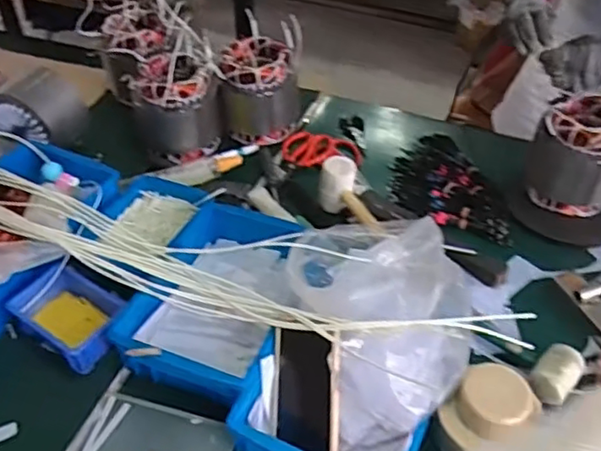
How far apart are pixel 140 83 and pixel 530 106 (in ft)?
2.747

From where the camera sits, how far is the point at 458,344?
719mm

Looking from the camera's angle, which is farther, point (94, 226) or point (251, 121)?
point (251, 121)

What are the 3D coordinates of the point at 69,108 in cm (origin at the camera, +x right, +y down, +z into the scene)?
(-44.2, -22.3, 116.3)

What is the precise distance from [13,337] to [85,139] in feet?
1.507

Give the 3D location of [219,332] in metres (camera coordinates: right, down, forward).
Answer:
(-0.112, 0.146, 0.846)

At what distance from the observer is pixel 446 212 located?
105.7cm

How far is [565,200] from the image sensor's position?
3.377 feet

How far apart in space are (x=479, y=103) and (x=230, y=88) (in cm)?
84.9

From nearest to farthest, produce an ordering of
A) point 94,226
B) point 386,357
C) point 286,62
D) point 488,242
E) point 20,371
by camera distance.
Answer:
1. point 386,357
2. point 20,371
3. point 94,226
4. point 488,242
5. point 286,62

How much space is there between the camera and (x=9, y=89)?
1.103 meters

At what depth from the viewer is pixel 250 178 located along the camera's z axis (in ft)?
3.669

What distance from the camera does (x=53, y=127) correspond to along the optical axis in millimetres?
1147

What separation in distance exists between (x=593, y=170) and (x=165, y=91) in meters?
0.705

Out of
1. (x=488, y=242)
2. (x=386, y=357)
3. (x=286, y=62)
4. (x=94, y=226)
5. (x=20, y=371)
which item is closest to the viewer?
(x=386, y=357)

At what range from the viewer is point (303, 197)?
3.583 feet

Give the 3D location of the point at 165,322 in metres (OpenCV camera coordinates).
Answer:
(-0.194, 0.139, 0.882)

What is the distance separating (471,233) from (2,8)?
2.270 m

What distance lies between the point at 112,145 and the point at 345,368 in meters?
0.732

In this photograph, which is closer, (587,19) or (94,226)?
(94,226)

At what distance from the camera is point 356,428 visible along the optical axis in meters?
0.703

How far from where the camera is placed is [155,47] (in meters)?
1.231

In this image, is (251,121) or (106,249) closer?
(106,249)
